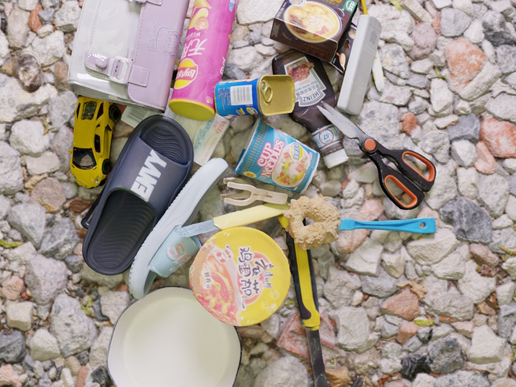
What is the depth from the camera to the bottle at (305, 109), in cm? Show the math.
Opposite edges: (290, 49), (337, 165)
Physical span parallel to the image plane ≈ 19.8 cm
Span in pixels = √((337 − 290)² + (165 − 49)²) = 125 px
Focal length ≈ 500 px
Depth = focal length × physical span / span in pixels = 500 × 19.8 / 125 = 79.2 cm
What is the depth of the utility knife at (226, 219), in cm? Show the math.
Opposite edges: (178, 234), (288, 206)
Physical span parallel to the image plane ≈ 16.8 cm
Span in pixels = √((288 − 178)² + (234 − 206)²) = 114 px
Depth = focal length × physical span / span in pixels = 500 × 16.8 / 114 = 73.7 cm
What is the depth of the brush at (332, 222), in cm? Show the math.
Opposite edges: (289, 235), (432, 217)
Physical span parallel to the image plane ≈ 22.3 cm
Span in pixels = √((432 − 289)² + (235 − 217)²) = 144 px
Depth = focal length × physical span / span in pixels = 500 × 22.3 / 144 = 77.4 cm
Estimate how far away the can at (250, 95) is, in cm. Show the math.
Opposite edges: (214, 102), (294, 92)
Physical span parallel to the image plane ≈ 12.1 cm
Span in pixels = √((294 − 214)² + (102 − 92)²) = 81 px
Depth = focal length × physical span / span in pixels = 500 × 12.1 / 81 = 74.7 cm
